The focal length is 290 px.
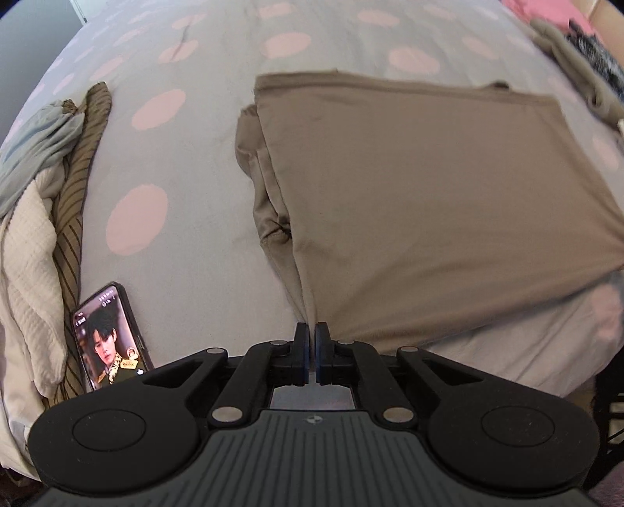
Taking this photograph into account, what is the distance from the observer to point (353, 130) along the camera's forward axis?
0.235 metres

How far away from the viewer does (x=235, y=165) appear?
252 mm

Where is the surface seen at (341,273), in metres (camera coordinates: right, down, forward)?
(0.018, 0.008, 0.191)

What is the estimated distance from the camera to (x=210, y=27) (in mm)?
358

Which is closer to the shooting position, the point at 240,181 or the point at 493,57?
the point at 240,181

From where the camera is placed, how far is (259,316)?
212mm

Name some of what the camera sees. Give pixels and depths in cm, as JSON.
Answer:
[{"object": "tan garment", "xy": [428, 195], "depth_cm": 21.4}, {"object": "dotted grey bedspread", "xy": [187, 163], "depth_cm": 25.6}, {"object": "lit phone", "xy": [110, 335], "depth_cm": 20.0}]

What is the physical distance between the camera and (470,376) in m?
0.077

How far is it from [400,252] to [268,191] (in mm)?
107

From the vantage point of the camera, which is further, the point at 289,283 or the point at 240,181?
the point at 240,181

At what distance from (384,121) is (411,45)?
0.219m

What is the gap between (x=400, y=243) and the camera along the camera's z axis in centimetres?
20.1

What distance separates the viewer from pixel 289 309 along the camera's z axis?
0.212 metres

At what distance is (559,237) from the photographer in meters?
0.204

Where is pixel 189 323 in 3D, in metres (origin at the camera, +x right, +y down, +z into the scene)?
(-0.099, 0.050, 0.211)

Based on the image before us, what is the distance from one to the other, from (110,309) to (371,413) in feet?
0.784

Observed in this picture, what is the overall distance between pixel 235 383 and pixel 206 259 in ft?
0.551

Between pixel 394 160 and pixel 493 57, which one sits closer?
pixel 394 160
